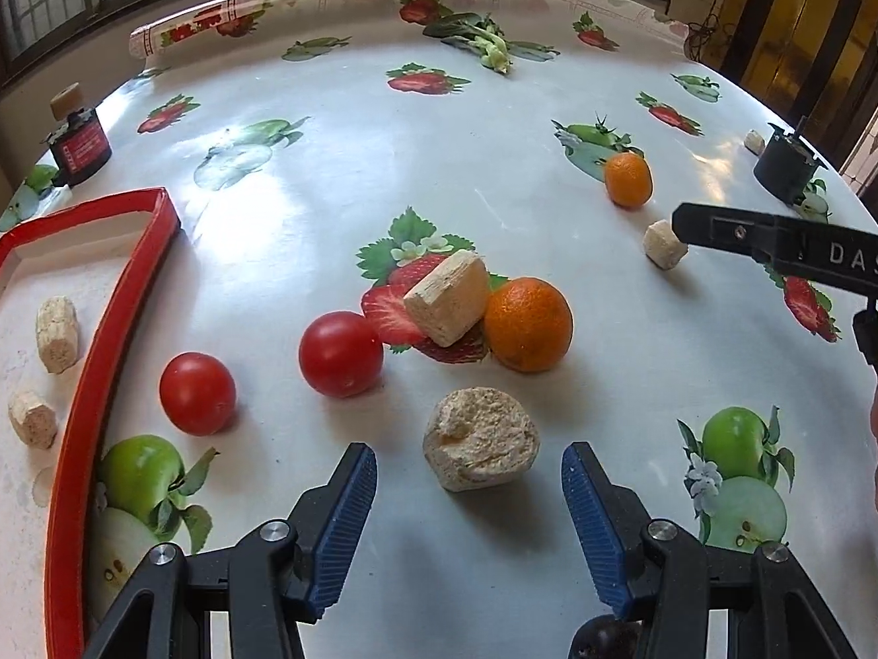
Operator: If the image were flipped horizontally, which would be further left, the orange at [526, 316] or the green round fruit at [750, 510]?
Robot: the green round fruit
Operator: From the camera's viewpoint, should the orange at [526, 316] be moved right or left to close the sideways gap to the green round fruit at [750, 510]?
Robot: right
